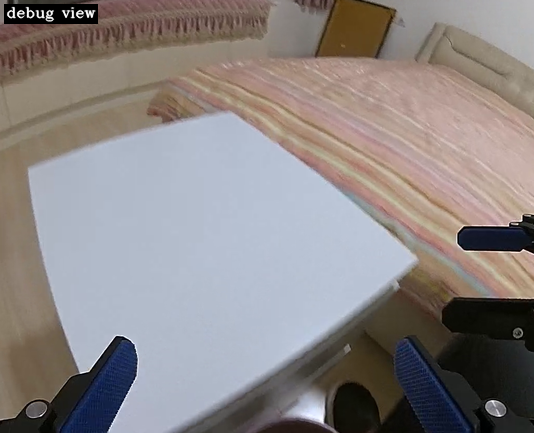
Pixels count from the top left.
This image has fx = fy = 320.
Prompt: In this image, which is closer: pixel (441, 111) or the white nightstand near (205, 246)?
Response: the white nightstand near (205, 246)

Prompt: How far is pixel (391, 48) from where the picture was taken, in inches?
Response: around 93.1 in

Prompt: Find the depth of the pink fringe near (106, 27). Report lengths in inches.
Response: around 47.9 in

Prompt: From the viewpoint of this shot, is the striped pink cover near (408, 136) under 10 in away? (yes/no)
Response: no

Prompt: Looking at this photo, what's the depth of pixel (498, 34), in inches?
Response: around 64.1 in

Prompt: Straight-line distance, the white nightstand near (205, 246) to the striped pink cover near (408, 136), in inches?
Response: around 27.6 in

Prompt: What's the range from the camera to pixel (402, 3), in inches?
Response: around 82.7 in

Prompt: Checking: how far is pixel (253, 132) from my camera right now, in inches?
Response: around 19.2 in

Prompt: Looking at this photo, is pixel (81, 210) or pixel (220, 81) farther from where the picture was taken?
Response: pixel (220, 81)

